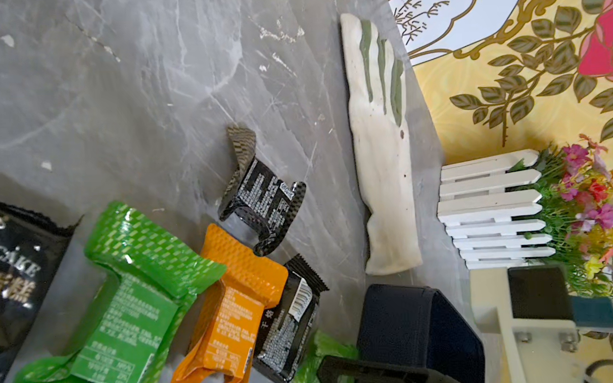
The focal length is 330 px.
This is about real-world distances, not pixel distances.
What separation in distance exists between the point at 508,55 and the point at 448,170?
0.522ft

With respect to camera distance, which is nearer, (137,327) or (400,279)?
(137,327)

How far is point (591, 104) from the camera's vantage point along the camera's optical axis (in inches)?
20.48

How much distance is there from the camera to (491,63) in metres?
0.523

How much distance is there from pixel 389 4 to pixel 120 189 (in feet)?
1.462

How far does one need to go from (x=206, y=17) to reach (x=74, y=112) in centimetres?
11.0

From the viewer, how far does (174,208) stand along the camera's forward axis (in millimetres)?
179

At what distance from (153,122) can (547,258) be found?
581 millimetres

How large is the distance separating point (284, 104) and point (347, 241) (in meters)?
0.130

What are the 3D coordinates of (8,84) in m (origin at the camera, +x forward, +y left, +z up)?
(0.126, 0.125, 0.042)

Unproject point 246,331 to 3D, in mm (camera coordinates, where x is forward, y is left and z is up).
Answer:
(184, 35, -77)

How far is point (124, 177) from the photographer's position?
6.25 inches

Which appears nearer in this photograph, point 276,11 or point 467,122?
point 276,11

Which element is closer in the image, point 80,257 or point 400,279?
point 80,257

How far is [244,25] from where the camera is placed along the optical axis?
24.7 cm

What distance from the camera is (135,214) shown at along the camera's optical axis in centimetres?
13.9

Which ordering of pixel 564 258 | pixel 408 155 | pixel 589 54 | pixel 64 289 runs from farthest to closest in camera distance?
pixel 564 258 → pixel 589 54 → pixel 408 155 → pixel 64 289

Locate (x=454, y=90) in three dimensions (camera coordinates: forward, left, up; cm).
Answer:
(56.1, -22.1, 14.1)

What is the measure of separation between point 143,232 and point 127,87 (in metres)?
0.076

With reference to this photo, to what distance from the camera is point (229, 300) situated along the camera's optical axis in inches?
7.04

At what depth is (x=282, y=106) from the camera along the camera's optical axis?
26.9 cm

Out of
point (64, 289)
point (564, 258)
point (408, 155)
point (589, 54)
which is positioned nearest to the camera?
point (64, 289)

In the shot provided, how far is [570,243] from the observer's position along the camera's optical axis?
1.663 feet
